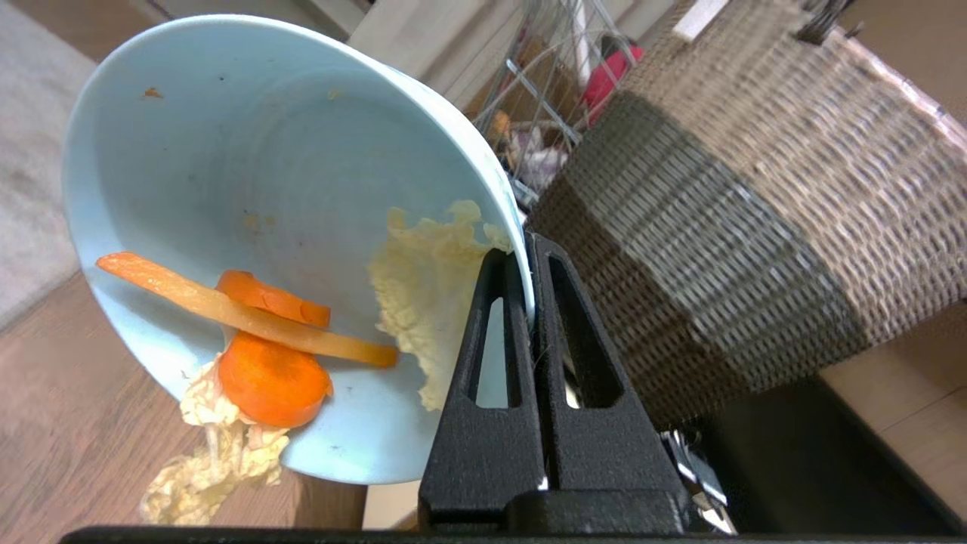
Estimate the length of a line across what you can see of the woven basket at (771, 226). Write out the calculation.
Real size: about 37.0 cm
Endpoints: (665, 57), (852, 354)
Size in the image = sqrt((852 - 665)^2 + (354 - 57)^2) = 351 px
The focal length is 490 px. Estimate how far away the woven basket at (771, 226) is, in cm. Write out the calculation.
Depth = focal length * real size / size in the image = 490 * 37.0 / 351 = 51.7 cm
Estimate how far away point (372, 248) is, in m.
0.17
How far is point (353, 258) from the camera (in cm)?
17.0
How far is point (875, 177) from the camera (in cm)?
42.5
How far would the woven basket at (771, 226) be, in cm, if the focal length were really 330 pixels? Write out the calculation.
Depth = focal length * real size / size in the image = 330 * 37.0 / 351 = 34.8 cm
